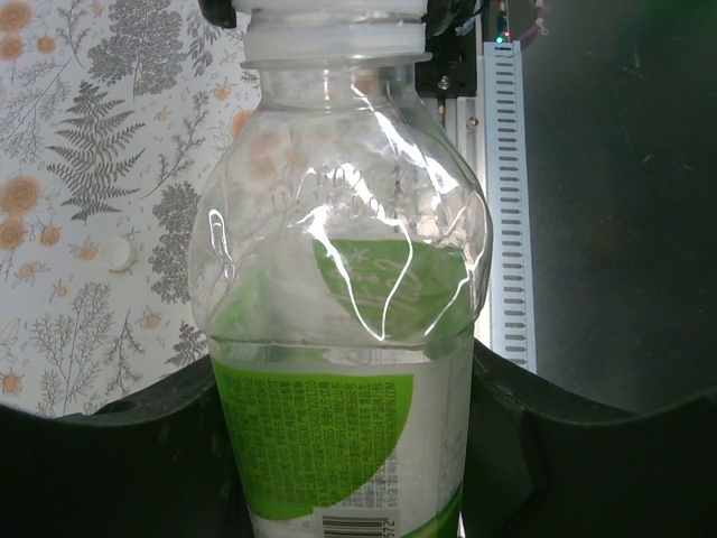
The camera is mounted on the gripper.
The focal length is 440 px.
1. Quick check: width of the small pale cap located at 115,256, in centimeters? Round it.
From the image, the width of the small pale cap located at 115,256 is estimated at 3 centimeters.
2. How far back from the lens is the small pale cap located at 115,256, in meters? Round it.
The range from the camera to the small pale cap located at 115,256 is 0.42 meters.
